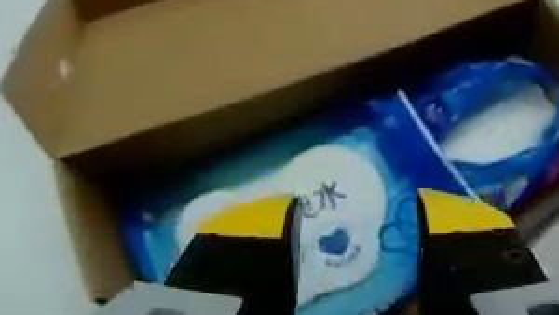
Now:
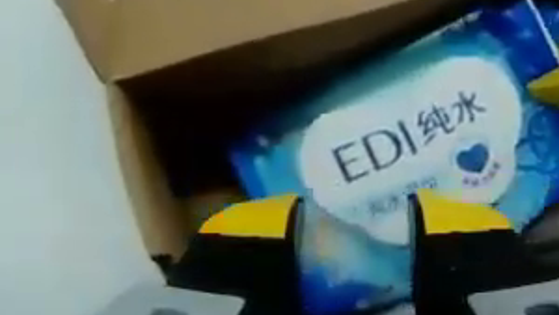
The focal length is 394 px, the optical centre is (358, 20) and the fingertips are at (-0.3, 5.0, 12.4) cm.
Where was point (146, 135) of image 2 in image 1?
[94, 199]
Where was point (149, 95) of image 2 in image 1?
[94, 167]
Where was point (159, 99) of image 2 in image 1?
[102, 170]
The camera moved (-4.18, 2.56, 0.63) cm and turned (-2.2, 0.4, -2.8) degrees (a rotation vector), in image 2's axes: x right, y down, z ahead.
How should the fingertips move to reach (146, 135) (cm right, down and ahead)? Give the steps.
Match in image 1: (94, 199)
Lens distortion: too large to triangulate
Depth ≈ 13.3 cm
Right of the camera ≈ -8.3 cm
Down from the camera ≈ 4.5 cm
Offset = (right, down, depth) - fingertips = (-8.3, 4.5, 13.3) - (-0.3, 5.0, 12.4) = (-8.0, -0.5, 0.9) cm
Between the fingers? no
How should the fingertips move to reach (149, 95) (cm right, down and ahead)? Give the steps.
Match in image 1: (94, 167)
Lens distortion: too large to triangulate
Depth ≈ 13.1 cm
Right of the camera ≈ -7.8 cm
Down from the camera ≈ 2.8 cm
Offset = (right, down, depth) - fingertips = (-7.8, 2.8, 13.1) - (-0.3, 5.0, 12.4) = (-7.5, -2.2, 0.7) cm
Between the fingers? no
